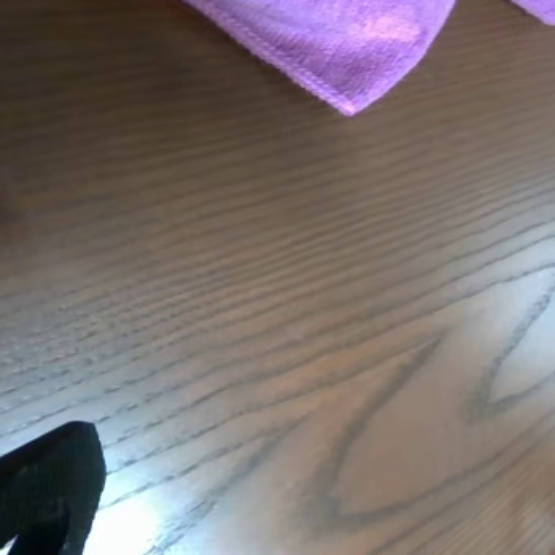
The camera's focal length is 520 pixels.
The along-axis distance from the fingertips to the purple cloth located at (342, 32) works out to 12 centimeters.
